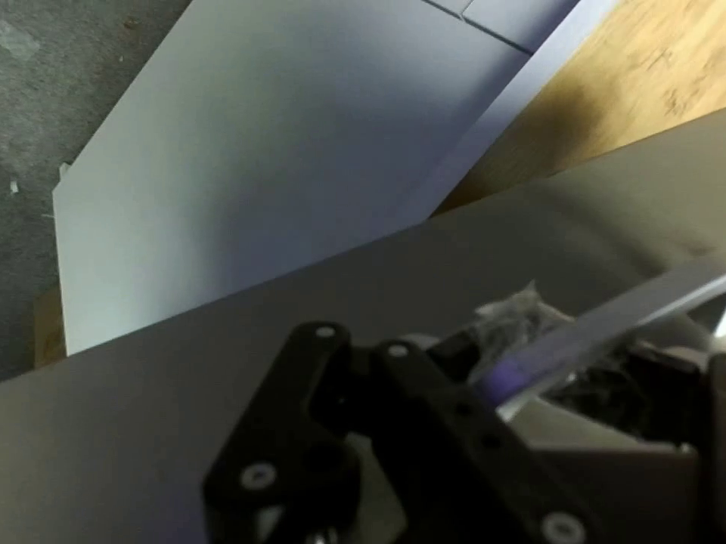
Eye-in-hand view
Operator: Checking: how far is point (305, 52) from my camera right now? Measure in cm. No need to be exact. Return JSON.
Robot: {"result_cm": 61}
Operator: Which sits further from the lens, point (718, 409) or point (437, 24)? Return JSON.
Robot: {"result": "point (437, 24)"}
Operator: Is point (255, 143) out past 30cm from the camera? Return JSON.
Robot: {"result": true}
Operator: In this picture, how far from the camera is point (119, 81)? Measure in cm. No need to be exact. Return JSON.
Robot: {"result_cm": 105}
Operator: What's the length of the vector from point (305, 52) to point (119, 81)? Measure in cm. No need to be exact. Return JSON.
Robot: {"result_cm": 59}
